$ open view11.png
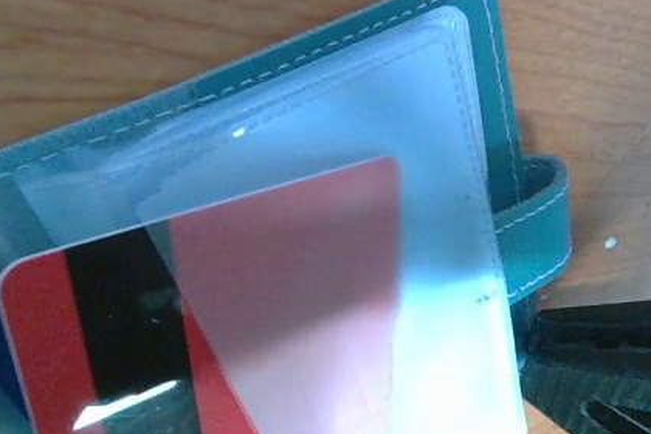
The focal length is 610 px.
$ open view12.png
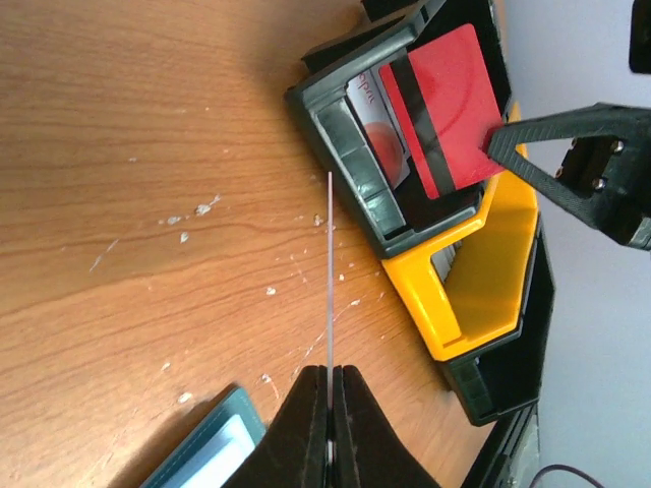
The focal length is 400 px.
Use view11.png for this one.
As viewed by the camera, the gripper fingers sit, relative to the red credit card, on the right.
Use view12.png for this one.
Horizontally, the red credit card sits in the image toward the right.
